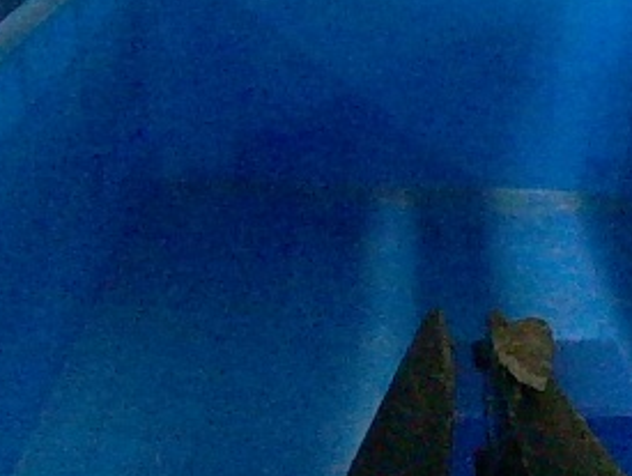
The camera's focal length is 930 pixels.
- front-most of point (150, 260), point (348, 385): Point (348, 385)
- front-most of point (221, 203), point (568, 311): Point (568, 311)
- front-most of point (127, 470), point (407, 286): Point (127, 470)
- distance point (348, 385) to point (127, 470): 10.0 cm
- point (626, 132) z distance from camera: 52.7 cm
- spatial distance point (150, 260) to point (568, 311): 21.7 cm
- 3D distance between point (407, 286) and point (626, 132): 16.4 cm
